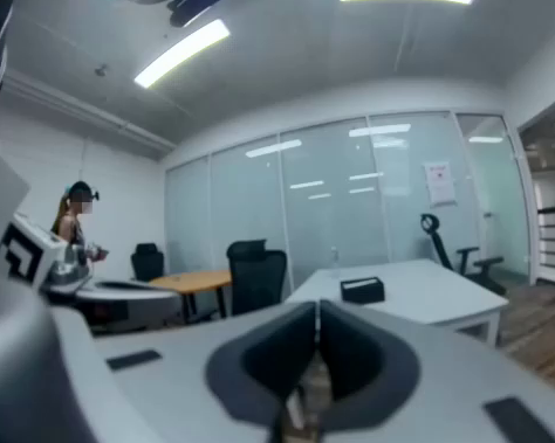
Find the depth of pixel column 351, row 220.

It's 5.5 feet away.

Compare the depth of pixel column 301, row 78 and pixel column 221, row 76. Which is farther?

Pixel column 221, row 76, by depth.

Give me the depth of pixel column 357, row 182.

Looks like 5.5 feet.

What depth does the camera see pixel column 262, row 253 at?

The camera is 3.9 feet from pixel column 262, row 253.

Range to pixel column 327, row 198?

Pixel column 327, row 198 sits about 5.9 feet away.

